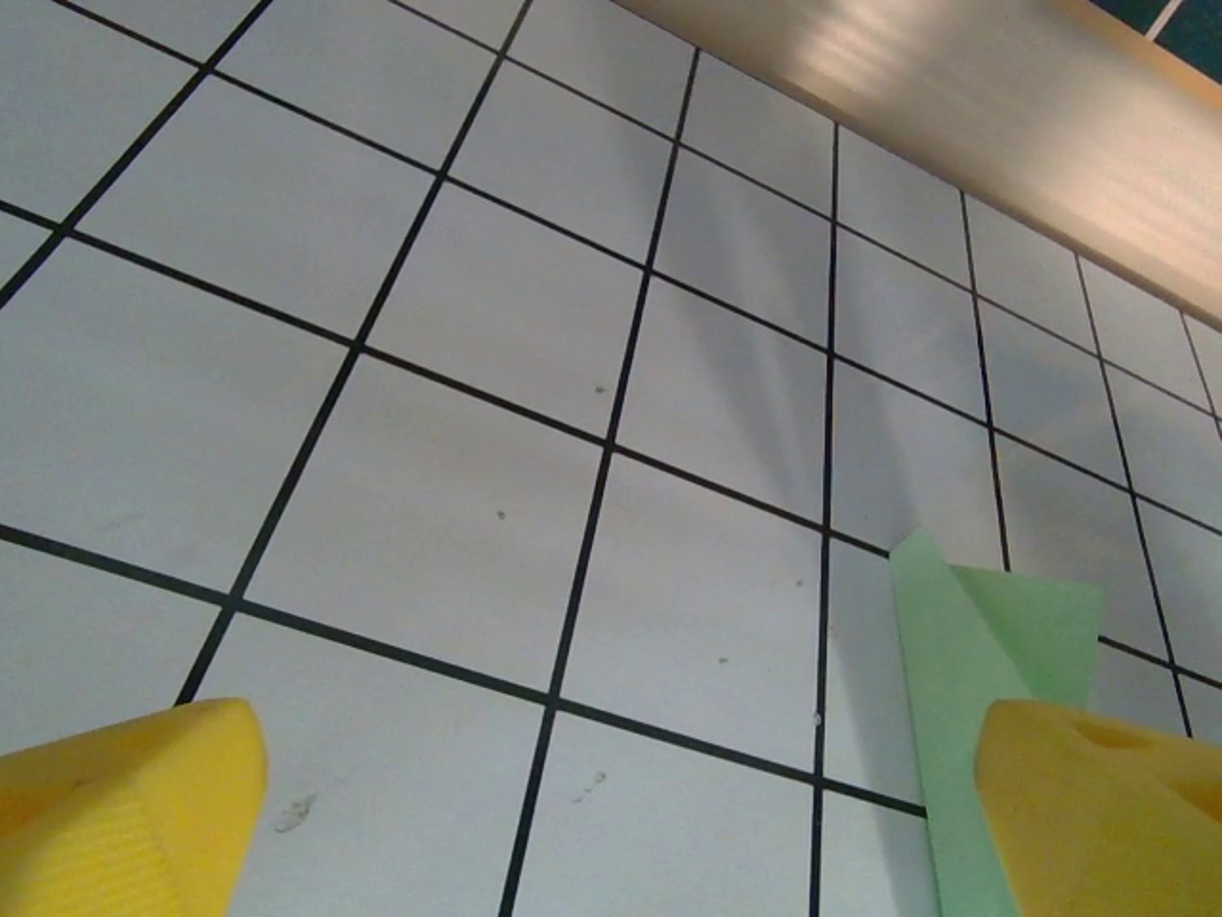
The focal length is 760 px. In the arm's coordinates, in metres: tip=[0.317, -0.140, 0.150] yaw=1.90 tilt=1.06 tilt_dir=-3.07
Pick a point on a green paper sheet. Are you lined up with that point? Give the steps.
Green paper sheet: pixel (986, 635)
Where the gripper would land if lowered vertically: (403, 831)
Error right in the image ~ 0.218 m
Error up in the image ~ 0.077 m
Image right, in the arm's axes = (cos(yaw), sin(yaw)) = (cos(1.90), sin(1.90)) = (-0.323, 0.946)
Image up, in the arm's axes = (-sin(yaw), cos(yaw)) = (-0.946, -0.323)
Move = error right * image right + error up * image up = 0.218 * (-0.323, 0.946) + 0.077 * (-0.946, -0.323) = (-0.143, 0.181) m
Goal = tip + move = (0.317, -0.140) + (-0.143, 0.181) = (0.174, 0.041) m
Length of the move = sqrt((-0.143)**2 + 0.181**2) = 0.231 m
Lined up (within 0.02 m)? 0.231 >= 0.02, so no
